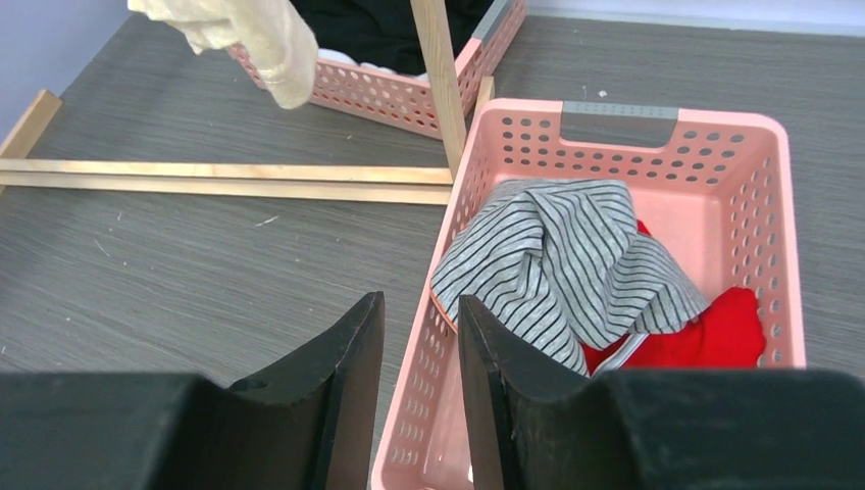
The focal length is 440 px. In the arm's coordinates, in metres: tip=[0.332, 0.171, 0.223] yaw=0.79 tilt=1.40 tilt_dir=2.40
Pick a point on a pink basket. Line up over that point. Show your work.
Pink basket: pixel (710, 186)
Going straight down, the gripper lands at: (477, 413)
Gap right in the picture ≈ 0.199 m
Gap up in the picture ≈ 0.161 m
Picture right, in the arm's axes = (cos(yaw), sin(yaw)) = (cos(0.79), sin(0.79)) = (0.704, 0.710)
Picture up, in the arm's axes = (-sin(yaw), cos(yaw)) = (-0.710, 0.704)
Move = gap right × picture right + gap up × picture up = 0.199 × (0.704, 0.710) + 0.161 × (-0.710, 0.704) = (0.026, 0.255) m
New position = tip + move = (0.332, 0.171) + (0.026, 0.255) = (0.358, 0.426) m
Length of the move = √(0.026² + 0.255²) = 0.256 m
Already lined up (within 0.02 m)? 0.256 ≥ 0.02, so no
